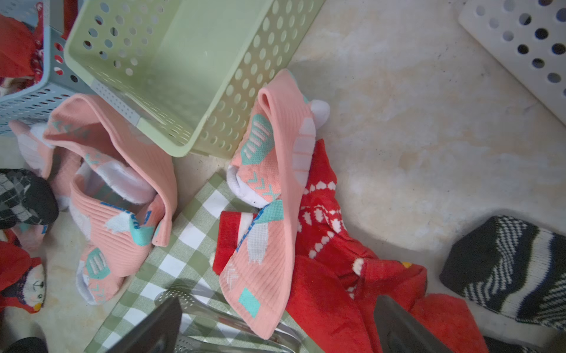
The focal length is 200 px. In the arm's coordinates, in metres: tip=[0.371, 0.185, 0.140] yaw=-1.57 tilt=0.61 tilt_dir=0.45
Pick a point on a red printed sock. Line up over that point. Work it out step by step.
Red printed sock: at (330, 244)
Spot straight below the gripper: (308, 256)
Offset right in the picture ≈ 0.017 m
Offset up in the picture ≈ 0.006 m
Picture right, in the arm's axes = (cos(yaw), sin(yaw)) = (cos(-1.57), sin(-1.57)) = (0.001, -1.000)
Picture up, in the arm's axes = (-sin(yaw), cos(yaw)) = (1.000, 0.001)
Move = offset right × picture right + offset up × picture up = 0.017 × (0.001, -1.000) + 0.006 × (1.000, 0.001) = (0.006, -0.017) m
Goal = tip + move = (0.371, 0.185) + (0.006, -0.017) = (0.377, 0.168) m
Distance to move = √(0.006² + (-0.017)²) = 0.018 m
Lined up to begin with (within 0.02 m)? 0.018 < 0.02, so yes
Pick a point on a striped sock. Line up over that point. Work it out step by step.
Striped sock: at (506, 269)
Spot straight below the gripper: (308, 256)
Offset right in the picture ≈ 0.154 m
Offset up in the picture ≈ -0.003 m
Picture right, in the arm's axes = (cos(yaw), sin(yaw)) = (cos(-1.57), sin(-1.57)) = (0.001, -1.000)
Picture up, in the arm's axes = (-sin(yaw), cos(yaw)) = (1.000, 0.001)
Move = offset right × picture right + offset up × picture up = 0.154 × (0.001, -1.000) + (-0.003) × (1.000, 0.001) = (-0.003, -0.154) m
Goal = tip + move = (0.371, 0.185) + (-0.003, -0.154) = (0.368, 0.031) m
Distance to move = √((-0.003)² + (-0.154)²) = 0.154 m
Lined up to begin with (within 0.02 m)? 0.154 ≥ 0.02, so no
